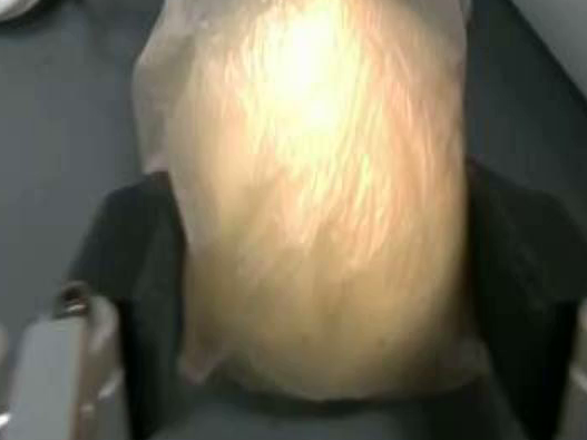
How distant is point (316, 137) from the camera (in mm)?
95

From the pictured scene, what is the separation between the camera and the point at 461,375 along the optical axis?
11.2 centimetres

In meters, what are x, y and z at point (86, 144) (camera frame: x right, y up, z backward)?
(-0.058, 0.016, -0.149)

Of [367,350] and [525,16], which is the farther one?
[525,16]

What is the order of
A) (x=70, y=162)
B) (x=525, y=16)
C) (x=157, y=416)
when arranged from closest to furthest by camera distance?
(x=157, y=416) < (x=70, y=162) < (x=525, y=16)

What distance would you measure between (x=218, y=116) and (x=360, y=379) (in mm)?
45

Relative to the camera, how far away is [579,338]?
87 millimetres

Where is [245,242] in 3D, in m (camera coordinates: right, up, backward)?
(-0.009, -0.003, -0.097)

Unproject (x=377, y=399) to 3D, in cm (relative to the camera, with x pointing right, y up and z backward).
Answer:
(1.6, -2.6, -10.8)

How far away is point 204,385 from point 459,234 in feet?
0.181

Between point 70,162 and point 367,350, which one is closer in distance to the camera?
point 367,350

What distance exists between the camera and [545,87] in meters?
0.170

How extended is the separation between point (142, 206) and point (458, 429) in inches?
2.70

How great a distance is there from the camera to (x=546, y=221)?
0.331 feet

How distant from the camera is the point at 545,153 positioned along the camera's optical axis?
0.151 m

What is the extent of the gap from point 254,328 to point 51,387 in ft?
0.128

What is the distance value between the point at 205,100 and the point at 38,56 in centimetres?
10.3

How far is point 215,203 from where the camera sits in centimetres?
9.9

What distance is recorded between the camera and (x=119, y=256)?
0.303ft

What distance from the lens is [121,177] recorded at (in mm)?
142

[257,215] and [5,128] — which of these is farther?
[5,128]

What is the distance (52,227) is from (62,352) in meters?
0.065

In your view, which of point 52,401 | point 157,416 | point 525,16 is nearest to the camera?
point 52,401
